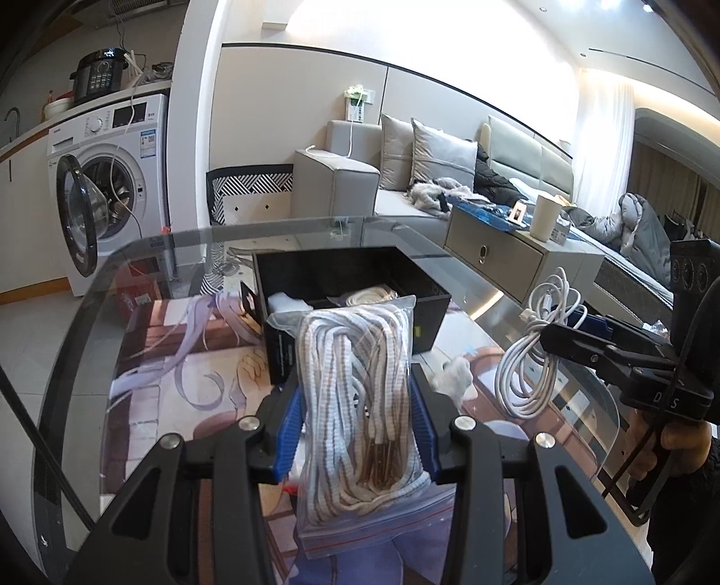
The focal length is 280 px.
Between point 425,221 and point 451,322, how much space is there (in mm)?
903

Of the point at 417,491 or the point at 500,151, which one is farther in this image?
the point at 500,151

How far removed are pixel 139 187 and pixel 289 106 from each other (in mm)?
967

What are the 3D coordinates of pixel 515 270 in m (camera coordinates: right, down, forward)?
(0.477, -0.089, 0.745)

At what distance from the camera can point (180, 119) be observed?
28.66 inches

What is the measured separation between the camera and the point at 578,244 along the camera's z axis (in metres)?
0.86

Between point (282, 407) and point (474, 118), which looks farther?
point (474, 118)

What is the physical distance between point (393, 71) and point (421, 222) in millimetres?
1165

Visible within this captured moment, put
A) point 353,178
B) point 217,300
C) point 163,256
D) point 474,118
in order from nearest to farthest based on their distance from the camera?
point 217,300 < point 163,256 < point 353,178 < point 474,118

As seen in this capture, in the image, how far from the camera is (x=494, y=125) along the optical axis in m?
1.67

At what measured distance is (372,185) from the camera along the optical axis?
976 millimetres

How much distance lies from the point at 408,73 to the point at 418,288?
6.113ft

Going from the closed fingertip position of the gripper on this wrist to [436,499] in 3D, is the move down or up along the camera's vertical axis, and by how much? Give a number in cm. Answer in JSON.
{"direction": "down", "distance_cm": 6.4}

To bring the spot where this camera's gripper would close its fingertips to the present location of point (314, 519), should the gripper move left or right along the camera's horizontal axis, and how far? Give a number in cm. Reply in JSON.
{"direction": "left", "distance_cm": 1.8}

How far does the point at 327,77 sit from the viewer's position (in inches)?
48.99

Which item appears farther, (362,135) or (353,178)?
(362,135)

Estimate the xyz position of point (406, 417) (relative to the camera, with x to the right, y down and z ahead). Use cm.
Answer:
(2.1, 5.1, 11.1)

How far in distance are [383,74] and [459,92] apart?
0.65 meters

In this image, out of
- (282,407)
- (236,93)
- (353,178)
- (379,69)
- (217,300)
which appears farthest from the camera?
(379,69)

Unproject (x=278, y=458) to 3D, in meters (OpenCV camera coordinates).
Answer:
(-0.023, 0.045, 0.067)

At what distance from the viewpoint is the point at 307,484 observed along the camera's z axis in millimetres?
92

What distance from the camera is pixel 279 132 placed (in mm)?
1360

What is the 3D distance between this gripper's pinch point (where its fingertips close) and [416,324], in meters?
0.14

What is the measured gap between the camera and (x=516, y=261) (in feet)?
2.40

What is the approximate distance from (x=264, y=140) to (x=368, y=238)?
1.19 metres

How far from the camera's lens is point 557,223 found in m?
0.71

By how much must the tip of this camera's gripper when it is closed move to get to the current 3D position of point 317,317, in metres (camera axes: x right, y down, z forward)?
(-0.017, -0.027, -0.016)
